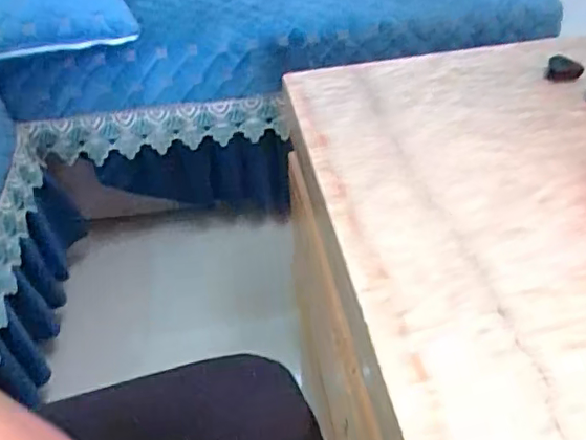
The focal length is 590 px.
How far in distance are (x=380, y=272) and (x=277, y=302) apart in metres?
0.774

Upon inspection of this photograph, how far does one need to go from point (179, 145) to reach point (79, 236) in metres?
0.297

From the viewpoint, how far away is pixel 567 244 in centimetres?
51.4

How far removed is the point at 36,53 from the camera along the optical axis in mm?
846

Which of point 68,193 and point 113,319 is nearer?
point 68,193

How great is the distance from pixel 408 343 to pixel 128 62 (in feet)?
2.184

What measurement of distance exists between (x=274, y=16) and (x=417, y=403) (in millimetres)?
742

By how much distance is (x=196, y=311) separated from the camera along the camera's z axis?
126.8 centimetres

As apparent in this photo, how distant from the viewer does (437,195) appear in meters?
0.557

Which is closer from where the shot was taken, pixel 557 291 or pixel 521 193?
pixel 557 291

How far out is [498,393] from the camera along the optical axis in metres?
0.410

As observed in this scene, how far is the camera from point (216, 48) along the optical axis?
36.92 inches

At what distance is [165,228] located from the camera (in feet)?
3.892

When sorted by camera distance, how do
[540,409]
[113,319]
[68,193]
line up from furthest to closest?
[113,319], [68,193], [540,409]

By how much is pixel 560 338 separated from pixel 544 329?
1.2cm

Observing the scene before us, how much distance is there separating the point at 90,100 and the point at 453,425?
0.786 meters

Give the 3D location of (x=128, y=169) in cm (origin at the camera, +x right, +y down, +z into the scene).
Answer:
(-29.2, -9.1, 101.7)

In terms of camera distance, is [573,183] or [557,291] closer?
[557,291]

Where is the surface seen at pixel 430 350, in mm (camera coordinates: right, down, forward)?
(99, 94, 439)

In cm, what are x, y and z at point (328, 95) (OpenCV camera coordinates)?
(4.2, -15.1, 70.1)

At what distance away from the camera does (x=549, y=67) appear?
2.276ft

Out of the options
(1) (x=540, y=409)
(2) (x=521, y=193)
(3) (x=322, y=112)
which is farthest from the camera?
(3) (x=322, y=112)

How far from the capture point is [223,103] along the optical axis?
985 mm
